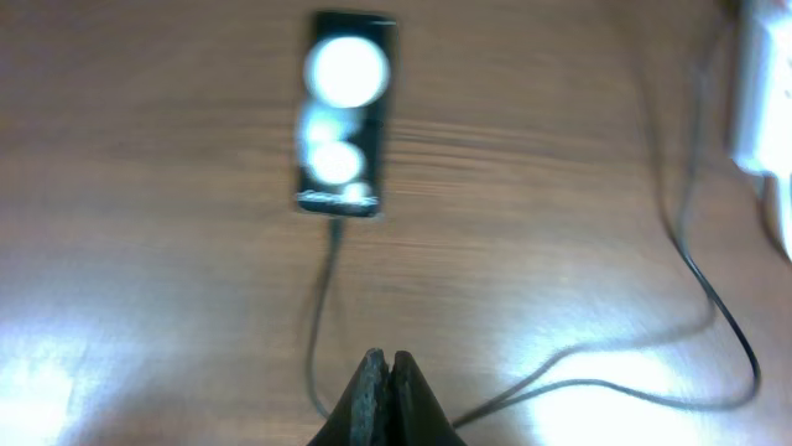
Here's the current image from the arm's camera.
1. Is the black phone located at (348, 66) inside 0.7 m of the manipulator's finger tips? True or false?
True.
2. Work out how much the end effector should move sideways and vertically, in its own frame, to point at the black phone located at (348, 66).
Left by 0.039 m and up by 0.050 m.
